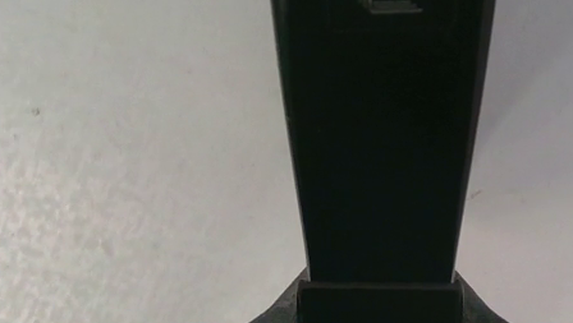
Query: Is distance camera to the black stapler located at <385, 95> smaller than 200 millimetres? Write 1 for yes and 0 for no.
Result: 1
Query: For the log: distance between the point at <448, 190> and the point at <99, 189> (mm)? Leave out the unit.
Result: 120
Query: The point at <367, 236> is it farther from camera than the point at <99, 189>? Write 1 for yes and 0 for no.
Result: 0
